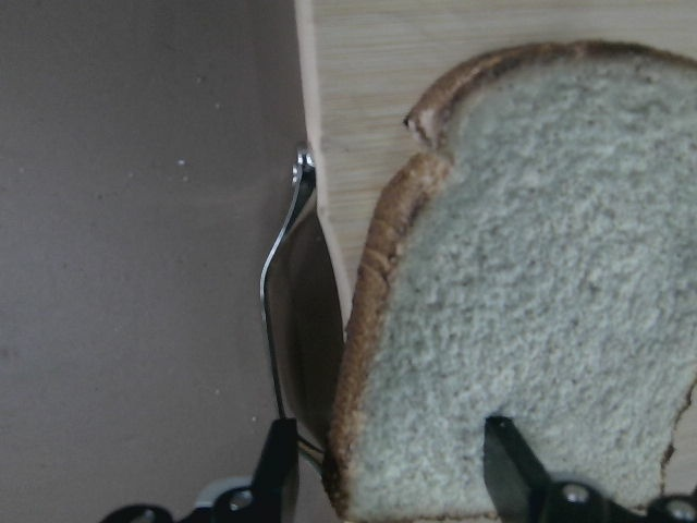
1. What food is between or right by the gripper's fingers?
A slice of bread
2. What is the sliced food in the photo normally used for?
Eating, such as in sandwiches or toast
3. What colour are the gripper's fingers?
Black
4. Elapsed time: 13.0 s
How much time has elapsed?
The elapsed time is 13.0 s.
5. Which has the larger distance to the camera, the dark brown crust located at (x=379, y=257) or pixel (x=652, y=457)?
pixel (x=652, y=457)
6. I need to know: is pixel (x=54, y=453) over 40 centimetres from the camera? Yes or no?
no
